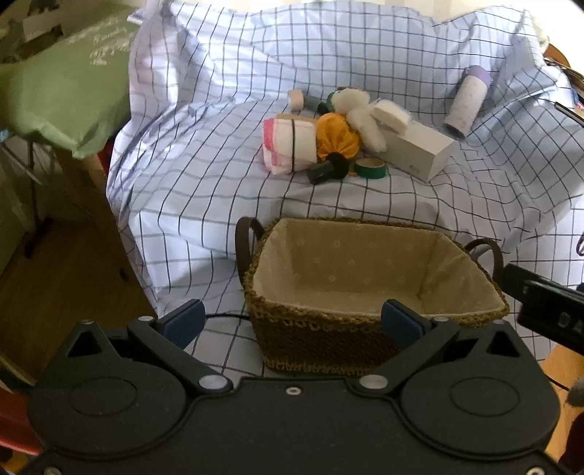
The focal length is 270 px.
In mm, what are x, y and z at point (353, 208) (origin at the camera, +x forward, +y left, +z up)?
(331, -72, 37)

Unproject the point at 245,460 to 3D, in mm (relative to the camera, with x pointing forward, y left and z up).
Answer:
(37, 9, -40)

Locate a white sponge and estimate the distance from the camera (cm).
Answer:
[391, 114], 35.0 cm

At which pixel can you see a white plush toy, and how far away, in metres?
(360, 113), 0.355 metres

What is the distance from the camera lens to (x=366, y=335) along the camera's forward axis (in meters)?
0.17

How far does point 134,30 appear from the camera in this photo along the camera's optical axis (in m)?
0.37

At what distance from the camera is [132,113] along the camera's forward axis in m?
0.34

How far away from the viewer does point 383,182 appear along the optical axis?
0.35 meters

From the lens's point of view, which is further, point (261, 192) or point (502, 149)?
point (502, 149)

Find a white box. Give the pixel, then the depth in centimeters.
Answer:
[420, 152], 34.4 centimeters

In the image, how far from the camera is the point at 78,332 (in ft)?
0.21

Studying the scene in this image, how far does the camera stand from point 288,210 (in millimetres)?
337

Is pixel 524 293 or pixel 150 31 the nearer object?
pixel 524 293

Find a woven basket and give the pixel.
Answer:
(456, 316)

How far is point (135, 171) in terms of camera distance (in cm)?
40.2

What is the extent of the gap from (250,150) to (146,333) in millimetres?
379

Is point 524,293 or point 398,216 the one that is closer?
point 524,293

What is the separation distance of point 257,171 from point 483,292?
0.32 m

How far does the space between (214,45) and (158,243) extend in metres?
0.46

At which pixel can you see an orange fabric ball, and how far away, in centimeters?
(336, 135), 35.7 centimeters

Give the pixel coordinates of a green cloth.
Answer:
(62,84)

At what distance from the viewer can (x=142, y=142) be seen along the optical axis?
39.6 cm

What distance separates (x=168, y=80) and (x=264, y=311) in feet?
1.57
